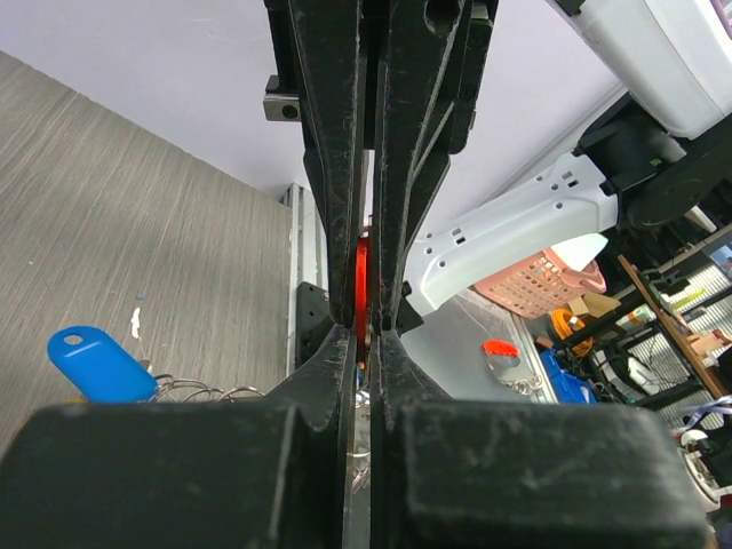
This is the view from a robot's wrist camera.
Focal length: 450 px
Input: Tell me: point (178, 47) or point (379, 216), which is nearer the camera?
A. point (379, 216)
B. point (178, 47)
Output: A. point (379, 216)
Input: How far is point (173, 328) from point (149, 127)?
A. 53.3cm
B. 32.3cm
Output: B. 32.3cm
Input: Depth to point (173, 328), please.
A. 41.0cm
B. 156.9cm
C. 64.1cm
D. 100.3cm
Output: A. 41.0cm
Input: Find the depth of point (240, 185).
A. 61.6cm
B. 33.4cm
C. 9.8cm
D. 18.1cm
Output: A. 61.6cm
